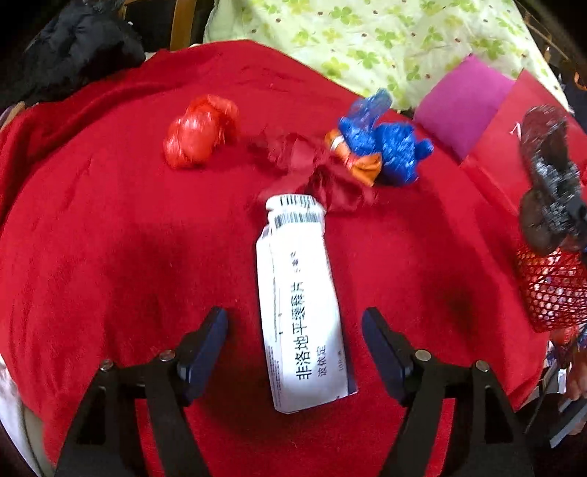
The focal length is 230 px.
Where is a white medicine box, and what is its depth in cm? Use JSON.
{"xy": [301, 301], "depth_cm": 11.1}
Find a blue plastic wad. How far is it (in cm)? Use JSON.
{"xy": [385, 141], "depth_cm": 19.4}
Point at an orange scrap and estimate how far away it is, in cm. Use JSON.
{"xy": [361, 165], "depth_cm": 20.3}
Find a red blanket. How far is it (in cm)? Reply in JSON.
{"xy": [110, 239], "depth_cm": 12.8}
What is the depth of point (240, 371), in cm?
10.9
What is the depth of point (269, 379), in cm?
10.9
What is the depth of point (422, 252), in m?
0.187
